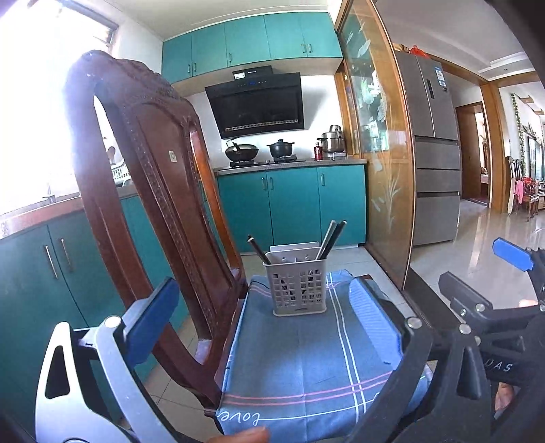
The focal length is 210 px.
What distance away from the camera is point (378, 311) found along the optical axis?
0.076 metres

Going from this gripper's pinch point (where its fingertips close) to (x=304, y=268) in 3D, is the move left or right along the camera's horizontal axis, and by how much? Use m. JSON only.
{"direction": "right", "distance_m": 0.088}

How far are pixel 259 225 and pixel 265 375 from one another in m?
1.515

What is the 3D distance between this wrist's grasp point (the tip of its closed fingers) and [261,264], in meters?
1.584

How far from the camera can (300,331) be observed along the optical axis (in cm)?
42.1

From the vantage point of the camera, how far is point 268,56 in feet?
4.828

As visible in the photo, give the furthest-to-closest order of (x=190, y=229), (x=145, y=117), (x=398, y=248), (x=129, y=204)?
1. (x=398, y=248)
2. (x=129, y=204)
3. (x=190, y=229)
4. (x=145, y=117)

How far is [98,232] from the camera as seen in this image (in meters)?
0.154

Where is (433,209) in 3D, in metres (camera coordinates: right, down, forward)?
(1.498, -0.098, 1.409)

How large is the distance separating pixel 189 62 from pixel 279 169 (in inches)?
56.35

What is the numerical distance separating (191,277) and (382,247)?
1.504m

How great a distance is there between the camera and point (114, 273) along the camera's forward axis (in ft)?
0.535

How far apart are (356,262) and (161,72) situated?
257.6cm

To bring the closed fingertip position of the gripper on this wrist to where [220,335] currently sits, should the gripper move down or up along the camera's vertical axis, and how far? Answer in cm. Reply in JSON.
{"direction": "down", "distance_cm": 17.7}

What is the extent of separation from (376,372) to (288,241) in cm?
156.5

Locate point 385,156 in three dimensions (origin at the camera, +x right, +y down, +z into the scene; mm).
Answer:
(831, -435, 1216)

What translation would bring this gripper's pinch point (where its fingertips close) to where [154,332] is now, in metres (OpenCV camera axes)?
(-0.052, 0.018, -0.051)

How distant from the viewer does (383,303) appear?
7.9cm

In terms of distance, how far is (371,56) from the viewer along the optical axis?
3.184 feet

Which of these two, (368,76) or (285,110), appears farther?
(285,110)

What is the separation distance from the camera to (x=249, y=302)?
0.520 metres

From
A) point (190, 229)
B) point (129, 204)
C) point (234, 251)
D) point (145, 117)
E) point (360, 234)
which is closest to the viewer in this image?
point (145, 117)

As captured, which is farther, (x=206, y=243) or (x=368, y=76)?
(x=368, y=76)

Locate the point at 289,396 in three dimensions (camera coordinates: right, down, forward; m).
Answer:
(0.041, 0.295, 0.255)

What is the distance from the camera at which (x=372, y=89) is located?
115.0 centimetres

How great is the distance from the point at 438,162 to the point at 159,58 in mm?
2884

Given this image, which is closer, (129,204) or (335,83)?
(129,204)
